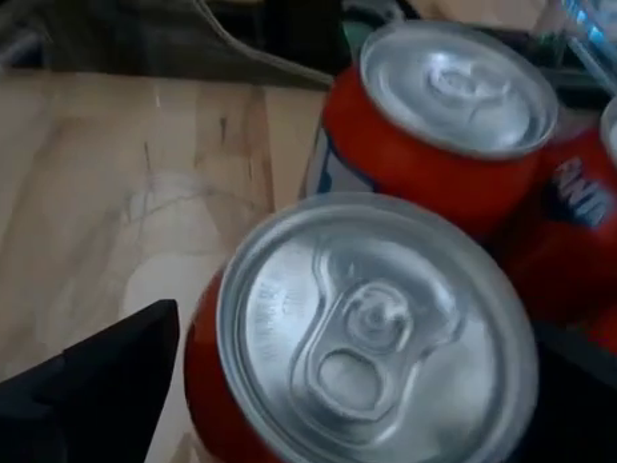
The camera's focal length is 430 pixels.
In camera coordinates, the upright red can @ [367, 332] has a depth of 2.9 inches.
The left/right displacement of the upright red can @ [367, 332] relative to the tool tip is 0.2 inches to the right.
